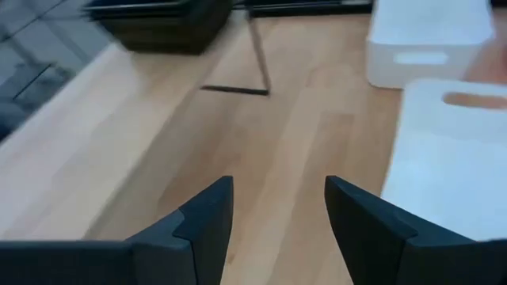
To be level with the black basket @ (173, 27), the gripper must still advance 0.194 metres.
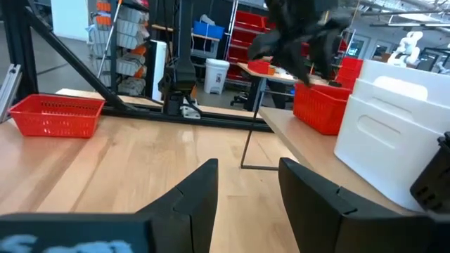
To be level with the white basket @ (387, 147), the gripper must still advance 0.101 metres.
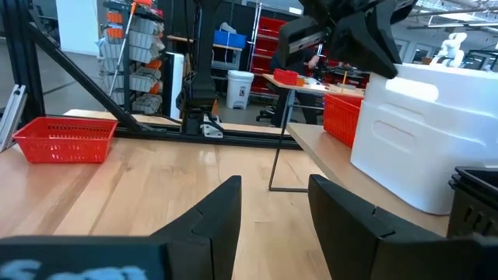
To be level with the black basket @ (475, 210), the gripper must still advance 0.053 metres.
